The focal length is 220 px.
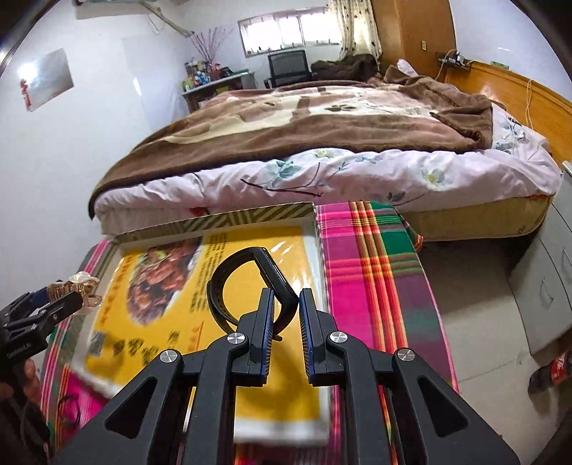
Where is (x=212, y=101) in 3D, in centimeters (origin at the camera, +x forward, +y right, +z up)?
(136.8, -54.4, 105.1)

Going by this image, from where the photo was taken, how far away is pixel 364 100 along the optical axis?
0.893 meters

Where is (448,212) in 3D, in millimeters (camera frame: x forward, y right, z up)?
(456, 430, 72)

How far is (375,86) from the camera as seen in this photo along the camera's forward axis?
126.4 cm

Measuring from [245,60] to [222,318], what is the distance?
2852 mm

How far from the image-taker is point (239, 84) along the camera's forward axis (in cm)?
192.1

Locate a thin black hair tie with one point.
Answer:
(70,411)

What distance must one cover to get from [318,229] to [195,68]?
2.848 meters

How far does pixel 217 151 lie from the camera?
2.011 ft

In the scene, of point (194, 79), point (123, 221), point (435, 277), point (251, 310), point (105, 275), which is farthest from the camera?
point (194, 79)

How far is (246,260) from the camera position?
15.1cm

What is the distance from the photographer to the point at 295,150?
542mm

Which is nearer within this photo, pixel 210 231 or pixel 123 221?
pixel 210 231

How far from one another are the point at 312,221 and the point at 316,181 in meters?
0.244

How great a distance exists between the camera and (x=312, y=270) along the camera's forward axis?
0.221 m

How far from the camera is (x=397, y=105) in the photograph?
0.836 m

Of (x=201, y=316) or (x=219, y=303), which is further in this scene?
(x=201, y=316)

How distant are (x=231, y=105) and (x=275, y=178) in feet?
2.711
